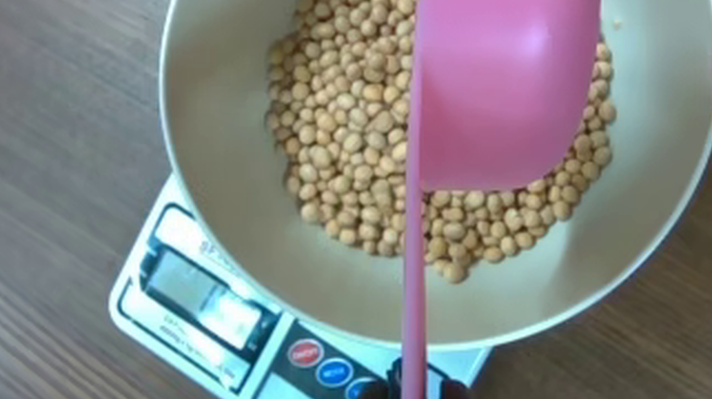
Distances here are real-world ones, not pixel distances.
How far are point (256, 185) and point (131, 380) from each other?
0.443 feet

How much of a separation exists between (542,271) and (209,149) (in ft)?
0.38

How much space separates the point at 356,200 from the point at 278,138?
39mm

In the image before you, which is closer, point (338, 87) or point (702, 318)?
point (338, 87)

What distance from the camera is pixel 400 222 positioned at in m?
0.26

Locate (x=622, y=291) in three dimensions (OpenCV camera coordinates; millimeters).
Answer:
(108, 37, 285)

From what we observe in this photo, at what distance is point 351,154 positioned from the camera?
0.26 metres

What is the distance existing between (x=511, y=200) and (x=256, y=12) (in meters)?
0.11

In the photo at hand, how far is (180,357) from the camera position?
317 millimetres

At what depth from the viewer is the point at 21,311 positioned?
35.4cm

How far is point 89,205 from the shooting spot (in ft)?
1.14

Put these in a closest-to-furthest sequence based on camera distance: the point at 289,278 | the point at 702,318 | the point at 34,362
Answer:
the point at 289,278, the point at 702,318, the point at 34,362

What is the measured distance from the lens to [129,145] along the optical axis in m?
0.34

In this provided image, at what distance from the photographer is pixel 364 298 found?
0.779 feet

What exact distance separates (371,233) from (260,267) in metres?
0.05

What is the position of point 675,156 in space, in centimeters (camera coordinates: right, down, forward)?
(9.3, -1.2, 20.2)

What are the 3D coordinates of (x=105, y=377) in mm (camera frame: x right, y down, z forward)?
(-112, 80, 341)

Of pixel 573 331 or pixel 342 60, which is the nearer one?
pixel 342 60

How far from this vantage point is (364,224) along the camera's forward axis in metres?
0.26

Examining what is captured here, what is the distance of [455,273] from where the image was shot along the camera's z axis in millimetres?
252

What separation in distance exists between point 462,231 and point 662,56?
88 mm

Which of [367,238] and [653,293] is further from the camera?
[653,293]

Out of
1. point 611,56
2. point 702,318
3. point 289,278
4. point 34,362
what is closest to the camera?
point 289,278
